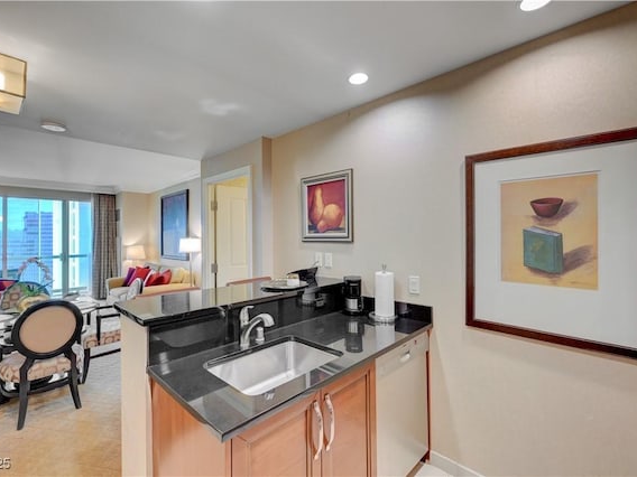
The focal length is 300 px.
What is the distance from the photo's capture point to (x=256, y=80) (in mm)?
1834

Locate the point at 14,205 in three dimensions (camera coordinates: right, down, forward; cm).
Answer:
(-621, -67, 592)

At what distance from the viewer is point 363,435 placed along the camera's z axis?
1.41 m

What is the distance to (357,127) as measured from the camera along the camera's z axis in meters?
2.26

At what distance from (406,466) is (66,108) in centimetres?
317

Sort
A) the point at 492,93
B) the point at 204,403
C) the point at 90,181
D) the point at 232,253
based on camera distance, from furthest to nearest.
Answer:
the point at 90,181 > the point at 232,253 > the point at 492,93 > the point at 204,403

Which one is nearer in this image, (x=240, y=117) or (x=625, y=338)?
(x=625, y=338)

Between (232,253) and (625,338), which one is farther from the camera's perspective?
(232,253)

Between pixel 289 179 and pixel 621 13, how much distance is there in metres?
2.14

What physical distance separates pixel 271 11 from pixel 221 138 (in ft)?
5.70

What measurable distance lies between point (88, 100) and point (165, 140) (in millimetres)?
884

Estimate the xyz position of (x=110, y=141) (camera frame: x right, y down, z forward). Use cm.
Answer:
(-201, -94, 285)

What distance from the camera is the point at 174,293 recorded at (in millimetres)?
1784

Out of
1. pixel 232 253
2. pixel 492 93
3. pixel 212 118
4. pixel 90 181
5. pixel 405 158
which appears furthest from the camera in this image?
pixel 90 181

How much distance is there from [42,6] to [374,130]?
180 cm

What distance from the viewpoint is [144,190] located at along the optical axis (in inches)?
278

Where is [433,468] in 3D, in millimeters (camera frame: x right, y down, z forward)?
(690, 1394, 1866)

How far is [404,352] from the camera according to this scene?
1696mm

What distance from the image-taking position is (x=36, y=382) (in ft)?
8.68

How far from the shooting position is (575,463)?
145cm

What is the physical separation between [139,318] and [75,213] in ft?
24.6

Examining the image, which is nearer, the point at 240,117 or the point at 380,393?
the point at 380,393

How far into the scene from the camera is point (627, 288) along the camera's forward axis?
1.32 meters
